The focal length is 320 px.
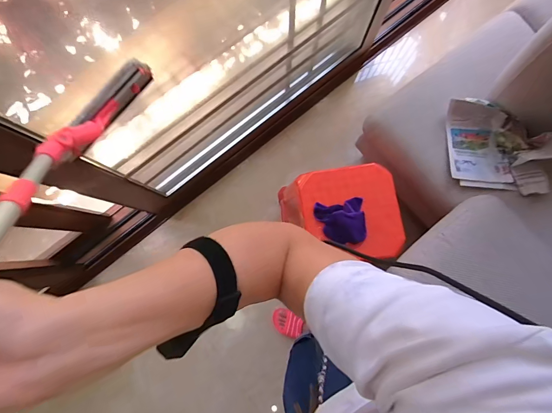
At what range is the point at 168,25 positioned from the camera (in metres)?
1.533

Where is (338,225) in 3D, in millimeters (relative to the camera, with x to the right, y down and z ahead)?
(166, 48, 870)

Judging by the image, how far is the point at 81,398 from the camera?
1331 mm

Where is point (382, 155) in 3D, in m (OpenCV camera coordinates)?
(0.361, -0.175, 1.095)

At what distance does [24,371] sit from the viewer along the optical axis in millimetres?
189

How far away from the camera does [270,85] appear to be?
3.799ft

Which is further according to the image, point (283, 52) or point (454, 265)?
point (283, 52)

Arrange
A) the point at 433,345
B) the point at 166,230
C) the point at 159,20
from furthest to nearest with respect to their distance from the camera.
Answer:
1. the point at 159,20
2. the point at 166,230
3. the point at 433,345

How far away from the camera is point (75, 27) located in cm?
114.2

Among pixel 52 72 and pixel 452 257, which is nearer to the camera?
pixel 452 257

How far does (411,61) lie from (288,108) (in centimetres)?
67.6

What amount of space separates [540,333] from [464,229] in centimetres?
75.1

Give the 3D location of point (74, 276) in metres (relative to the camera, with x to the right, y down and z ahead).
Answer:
(-0.764, 0.265, 1.227)

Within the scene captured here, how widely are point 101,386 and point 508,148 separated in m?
1.700

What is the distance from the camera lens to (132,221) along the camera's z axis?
1312 millimetres

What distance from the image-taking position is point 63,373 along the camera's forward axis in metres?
0.201

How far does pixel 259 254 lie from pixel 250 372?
1104 mm

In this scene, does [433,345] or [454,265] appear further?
[454,265]

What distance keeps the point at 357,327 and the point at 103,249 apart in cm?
127.4

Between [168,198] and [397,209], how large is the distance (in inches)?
32.86

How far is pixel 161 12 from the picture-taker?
1475 mm

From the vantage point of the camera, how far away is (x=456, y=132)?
0.948 m

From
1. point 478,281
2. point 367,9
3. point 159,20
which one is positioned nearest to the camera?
point 478,281
